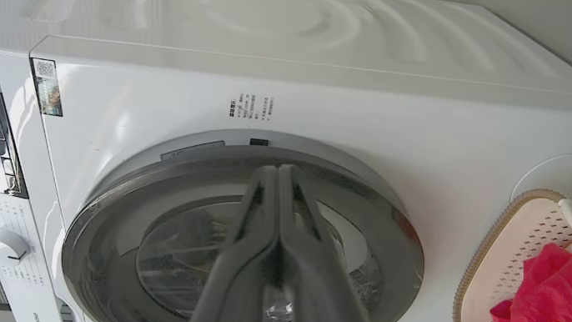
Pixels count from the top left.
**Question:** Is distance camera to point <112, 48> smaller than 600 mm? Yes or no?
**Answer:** Yes.

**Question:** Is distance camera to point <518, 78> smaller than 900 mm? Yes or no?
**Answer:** Yes.

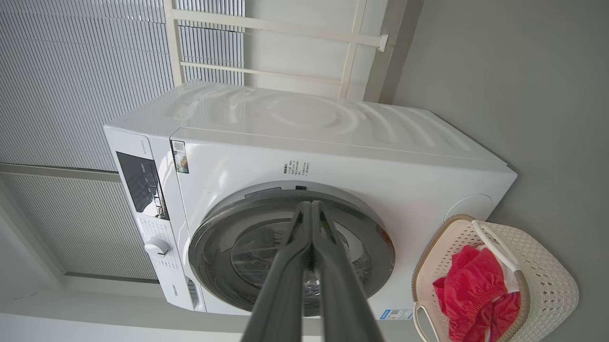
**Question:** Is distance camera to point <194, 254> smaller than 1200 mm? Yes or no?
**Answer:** Yes.

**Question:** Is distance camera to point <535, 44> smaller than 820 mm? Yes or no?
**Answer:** Yes.

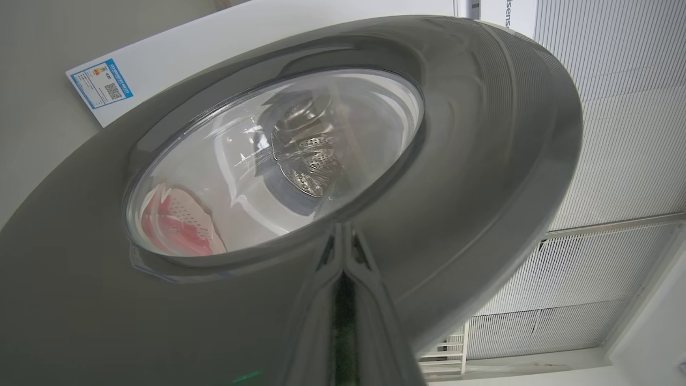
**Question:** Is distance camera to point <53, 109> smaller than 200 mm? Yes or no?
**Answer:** No.

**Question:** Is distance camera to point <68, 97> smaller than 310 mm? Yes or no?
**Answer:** No.

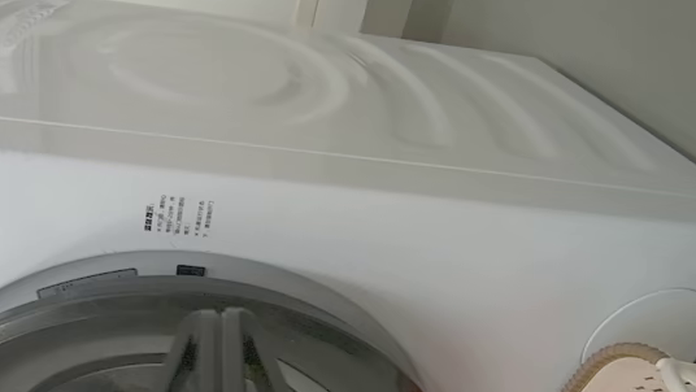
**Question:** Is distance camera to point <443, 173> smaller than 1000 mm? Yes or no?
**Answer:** Yes.

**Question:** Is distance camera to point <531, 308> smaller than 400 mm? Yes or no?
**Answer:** No.

